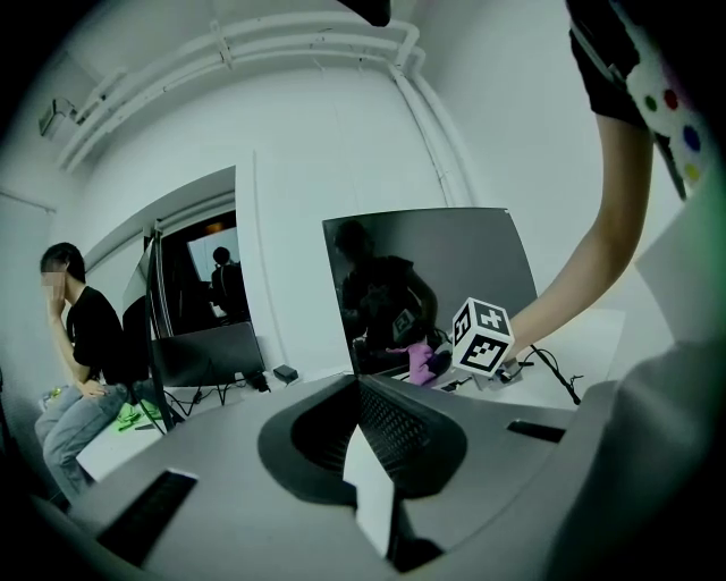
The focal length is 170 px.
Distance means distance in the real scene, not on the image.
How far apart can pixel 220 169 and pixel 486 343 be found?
119.2 cm

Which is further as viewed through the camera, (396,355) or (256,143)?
(256,143)

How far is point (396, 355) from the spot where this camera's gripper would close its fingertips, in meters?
0.257

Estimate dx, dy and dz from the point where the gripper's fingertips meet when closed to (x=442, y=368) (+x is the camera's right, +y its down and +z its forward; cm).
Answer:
(14.8, 9.4, 18.1)

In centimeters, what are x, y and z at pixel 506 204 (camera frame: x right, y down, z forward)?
(80.5, -47.6, 71.9)

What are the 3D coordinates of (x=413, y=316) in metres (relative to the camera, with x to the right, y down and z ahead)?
(0.115, 0.055, 0.362)

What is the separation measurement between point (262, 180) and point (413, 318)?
903 millimetres

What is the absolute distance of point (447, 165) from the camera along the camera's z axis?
772mm

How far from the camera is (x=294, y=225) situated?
71.8cm

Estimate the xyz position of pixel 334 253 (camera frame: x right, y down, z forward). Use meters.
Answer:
(-0.058, -0.080, 0.363)

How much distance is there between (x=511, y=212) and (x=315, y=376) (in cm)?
125.6

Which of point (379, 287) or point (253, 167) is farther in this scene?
point (253, 167)

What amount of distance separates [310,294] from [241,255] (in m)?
0.354

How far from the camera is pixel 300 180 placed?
72.0cm

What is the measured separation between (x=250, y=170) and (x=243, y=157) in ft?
0.369

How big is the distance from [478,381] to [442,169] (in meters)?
1.031

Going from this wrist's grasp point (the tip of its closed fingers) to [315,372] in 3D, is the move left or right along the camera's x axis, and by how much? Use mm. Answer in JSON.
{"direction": "left", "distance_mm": 194}

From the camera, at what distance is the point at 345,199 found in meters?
0.760

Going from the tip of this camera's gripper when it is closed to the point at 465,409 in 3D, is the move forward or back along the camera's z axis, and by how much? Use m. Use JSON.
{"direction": "back", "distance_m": 0.052}

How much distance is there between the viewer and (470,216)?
426 millimetres

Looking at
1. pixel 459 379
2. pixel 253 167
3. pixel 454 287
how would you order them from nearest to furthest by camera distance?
1. pixel 459 379
2. pixel 454 287
3. pixel 253 167

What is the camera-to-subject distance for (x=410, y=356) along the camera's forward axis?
33.3 cm

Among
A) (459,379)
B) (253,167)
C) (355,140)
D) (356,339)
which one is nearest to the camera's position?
(459,379)

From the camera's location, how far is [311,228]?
2.402 feet

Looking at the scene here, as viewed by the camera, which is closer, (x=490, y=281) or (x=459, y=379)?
(x=459, y=379)

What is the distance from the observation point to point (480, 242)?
0.416 metres

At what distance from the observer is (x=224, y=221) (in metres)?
0.818
